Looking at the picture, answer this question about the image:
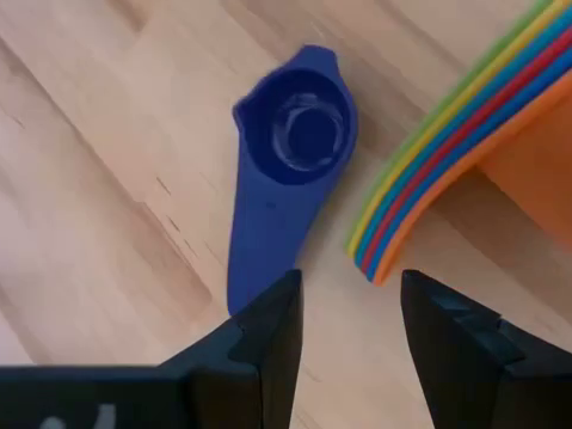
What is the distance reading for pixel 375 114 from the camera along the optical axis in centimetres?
17.2

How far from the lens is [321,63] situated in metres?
0.162

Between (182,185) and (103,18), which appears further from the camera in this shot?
(103,18)

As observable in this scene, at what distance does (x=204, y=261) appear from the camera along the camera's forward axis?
0.693 ft

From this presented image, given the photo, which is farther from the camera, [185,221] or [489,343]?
[185,221]

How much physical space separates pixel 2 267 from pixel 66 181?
0.084m

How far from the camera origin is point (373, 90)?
0.567 feet

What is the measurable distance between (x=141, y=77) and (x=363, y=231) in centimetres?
16.4

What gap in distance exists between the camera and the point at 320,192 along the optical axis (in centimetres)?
16.3

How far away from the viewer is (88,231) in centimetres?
24.8

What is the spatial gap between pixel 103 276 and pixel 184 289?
60mm

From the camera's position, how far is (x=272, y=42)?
19.4cm

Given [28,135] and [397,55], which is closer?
[397,55]

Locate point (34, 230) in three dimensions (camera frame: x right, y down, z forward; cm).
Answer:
(-16.4, 1.0, 26.9)

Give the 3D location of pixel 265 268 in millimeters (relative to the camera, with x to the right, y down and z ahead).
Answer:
(-9, 25, 181)

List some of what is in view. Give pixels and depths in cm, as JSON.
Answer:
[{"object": "small dark blue cup", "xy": [293, 132], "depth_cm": 18.4}]

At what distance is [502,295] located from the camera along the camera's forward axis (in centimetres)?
15.0

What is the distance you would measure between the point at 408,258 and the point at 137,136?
16.5cm
